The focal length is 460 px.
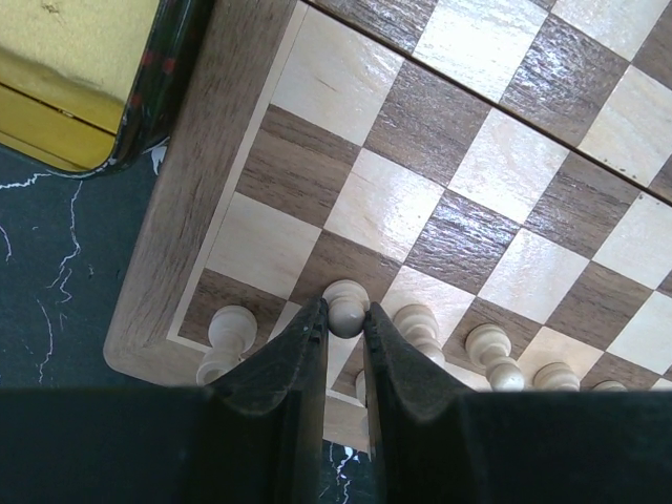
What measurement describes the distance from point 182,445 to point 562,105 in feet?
0.476

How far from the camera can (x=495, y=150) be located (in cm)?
14.2

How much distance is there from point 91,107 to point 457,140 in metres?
0.121

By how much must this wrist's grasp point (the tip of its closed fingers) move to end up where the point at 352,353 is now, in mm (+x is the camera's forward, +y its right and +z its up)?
(21, 3, -19)

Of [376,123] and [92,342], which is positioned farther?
[92,342]

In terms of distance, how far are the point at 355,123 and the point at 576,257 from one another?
9.1 centimetres

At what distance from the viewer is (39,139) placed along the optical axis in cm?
12.7

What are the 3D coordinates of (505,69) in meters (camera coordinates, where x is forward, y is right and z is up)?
(0.133, 0.050, 0.054)

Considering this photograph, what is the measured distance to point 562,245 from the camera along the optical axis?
15.5 cm

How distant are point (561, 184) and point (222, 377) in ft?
0.402

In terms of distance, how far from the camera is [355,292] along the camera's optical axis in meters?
0.154

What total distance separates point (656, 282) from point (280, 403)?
16.0 centimetres

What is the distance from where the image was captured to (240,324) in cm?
15.6

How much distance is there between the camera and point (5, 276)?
0.182 meters

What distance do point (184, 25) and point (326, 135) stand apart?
4.8 centimetres

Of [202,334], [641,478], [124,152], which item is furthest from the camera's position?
[202,334]

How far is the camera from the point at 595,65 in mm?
133

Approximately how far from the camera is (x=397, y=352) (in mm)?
96

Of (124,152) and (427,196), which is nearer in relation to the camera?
(124,152)

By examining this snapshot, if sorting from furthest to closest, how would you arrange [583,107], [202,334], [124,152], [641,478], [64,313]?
[64,313] → [202,334] → [583,107] → [124,152] → [641,478]

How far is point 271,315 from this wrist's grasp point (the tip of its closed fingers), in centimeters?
3.0

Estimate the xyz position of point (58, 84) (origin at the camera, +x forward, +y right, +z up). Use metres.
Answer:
(0.152, -0.091, 0.055)

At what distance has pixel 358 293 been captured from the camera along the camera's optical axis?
0.506 feet

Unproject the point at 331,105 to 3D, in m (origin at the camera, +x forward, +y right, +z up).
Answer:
(0.136, -0.001, 0.044)

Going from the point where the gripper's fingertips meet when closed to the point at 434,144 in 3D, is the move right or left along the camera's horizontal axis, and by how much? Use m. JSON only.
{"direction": "right", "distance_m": 0.028}

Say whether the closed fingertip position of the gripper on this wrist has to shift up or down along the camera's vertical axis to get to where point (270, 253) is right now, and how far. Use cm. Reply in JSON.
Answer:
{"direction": "up", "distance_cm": 1.9}

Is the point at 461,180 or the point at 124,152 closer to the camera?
the point at 124,152
